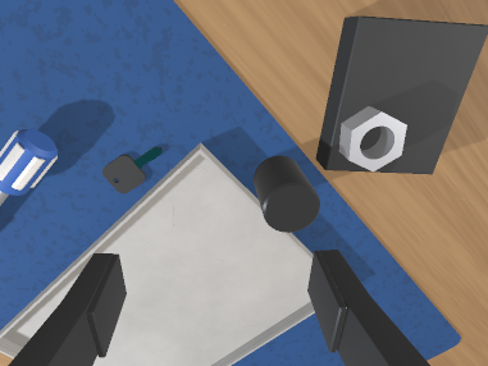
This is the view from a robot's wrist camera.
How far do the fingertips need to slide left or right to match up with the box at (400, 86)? Should be 11.1cm right.
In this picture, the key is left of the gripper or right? I'd say left.
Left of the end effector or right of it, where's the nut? It's right for the nut.
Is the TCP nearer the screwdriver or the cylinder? closer: the cylinder
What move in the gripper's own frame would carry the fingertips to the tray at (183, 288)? That's 3.0cm left, 11.6cm down and 11.3cm forward.
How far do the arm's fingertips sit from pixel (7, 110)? The fingertips are 18.3cm from pixel (7, 110).
